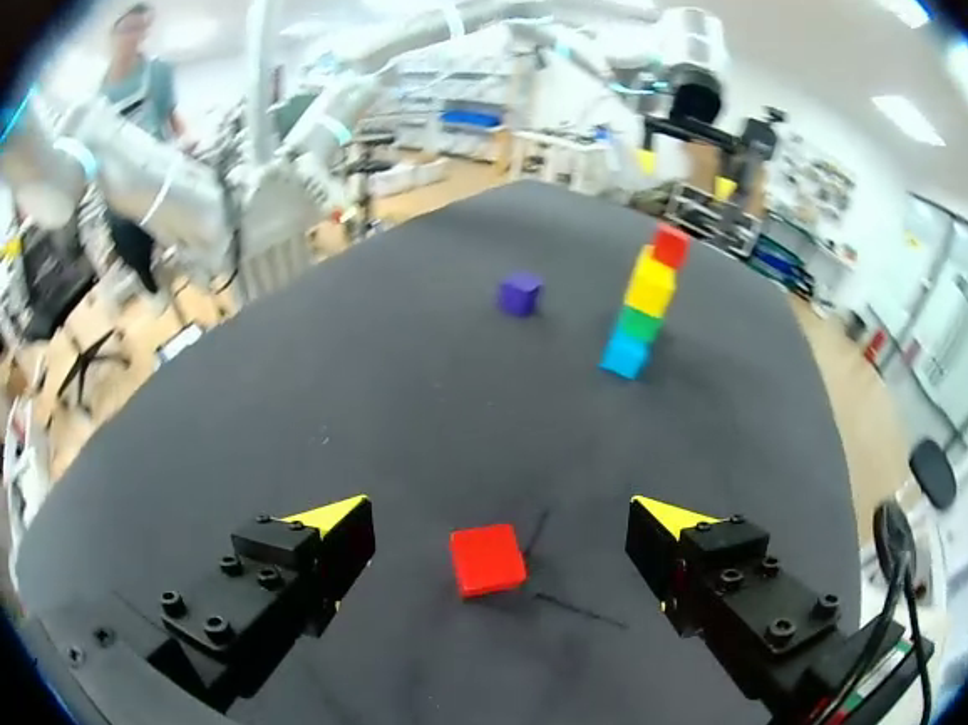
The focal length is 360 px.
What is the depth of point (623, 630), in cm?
15.5
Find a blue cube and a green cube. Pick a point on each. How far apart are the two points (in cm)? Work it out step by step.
Blue cube: pixel (627, 355), depth ≈ 29.1 cm
Green cube: pixel (642, 327), depth ≈ 28.3 cm
Offset in the image plane ≈ 2.7 cm
Depth offset = 29.1 − 28.3 = 0.8 cm
Total distance = √(offset in the image plane² + depth offset²) = √(2.7² + 0.8²) = 2.8 cm
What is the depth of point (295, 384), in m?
0.232
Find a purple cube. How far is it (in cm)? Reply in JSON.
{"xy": [520, 293], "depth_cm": 32.1}
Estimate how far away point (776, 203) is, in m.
3.080
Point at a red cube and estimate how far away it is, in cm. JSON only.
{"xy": [489, 561], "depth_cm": 14.7}
